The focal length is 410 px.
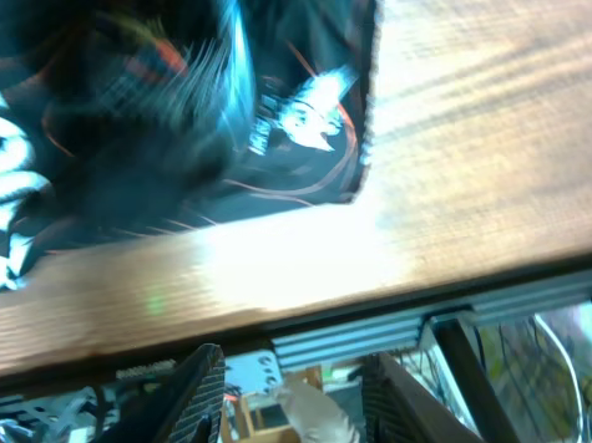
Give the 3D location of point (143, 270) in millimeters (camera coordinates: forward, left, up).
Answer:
(269, 101, -33)

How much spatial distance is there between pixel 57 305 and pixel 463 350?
312mm

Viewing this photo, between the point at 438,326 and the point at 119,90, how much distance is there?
30.2 cm

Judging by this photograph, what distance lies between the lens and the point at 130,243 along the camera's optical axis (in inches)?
9.76

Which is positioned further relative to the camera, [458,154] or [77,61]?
[458,154]

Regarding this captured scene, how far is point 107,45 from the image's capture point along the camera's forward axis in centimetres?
15.4

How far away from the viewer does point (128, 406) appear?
295 mm

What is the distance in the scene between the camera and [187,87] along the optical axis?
0.167 metres

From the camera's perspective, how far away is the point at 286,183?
8.51 inches

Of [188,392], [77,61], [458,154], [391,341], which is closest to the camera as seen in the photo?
[188,392]

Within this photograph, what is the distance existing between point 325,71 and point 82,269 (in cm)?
19.6

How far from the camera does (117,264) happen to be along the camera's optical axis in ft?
0.850

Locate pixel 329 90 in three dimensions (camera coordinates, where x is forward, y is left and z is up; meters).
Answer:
(0.177, -0.015, 0.057)

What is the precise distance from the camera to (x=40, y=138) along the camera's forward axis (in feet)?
0.546

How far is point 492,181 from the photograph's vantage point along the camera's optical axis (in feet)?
0.878

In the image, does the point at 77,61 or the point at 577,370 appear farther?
the point at 577,370

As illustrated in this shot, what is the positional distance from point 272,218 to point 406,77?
0.113 meters

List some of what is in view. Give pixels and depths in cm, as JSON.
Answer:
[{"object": "shirt", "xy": [121, 135], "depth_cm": 17.6}]
